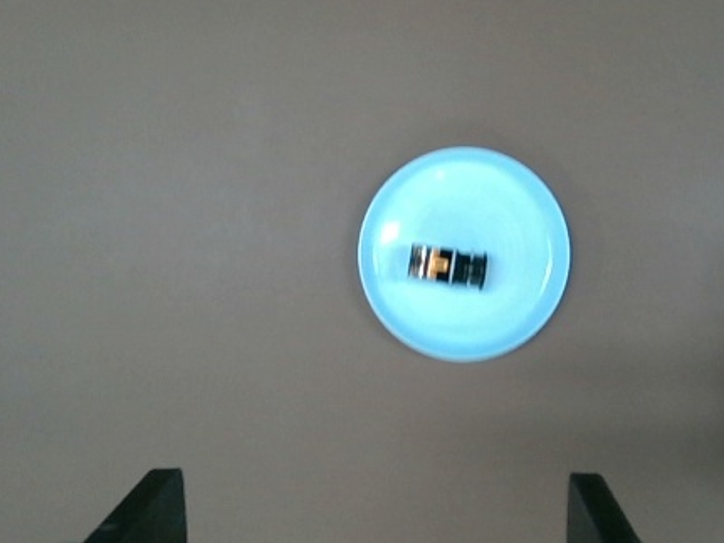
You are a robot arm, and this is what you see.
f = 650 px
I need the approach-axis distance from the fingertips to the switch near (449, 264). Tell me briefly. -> 400 mm forward.
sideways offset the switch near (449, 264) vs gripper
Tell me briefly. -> Estimate: 37 mm right.
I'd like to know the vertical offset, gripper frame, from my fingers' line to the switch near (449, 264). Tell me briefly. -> I'd say 26 mm up.
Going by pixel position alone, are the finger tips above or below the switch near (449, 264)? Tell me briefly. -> The finger tips appear below the switch near (449, 264) in the image.
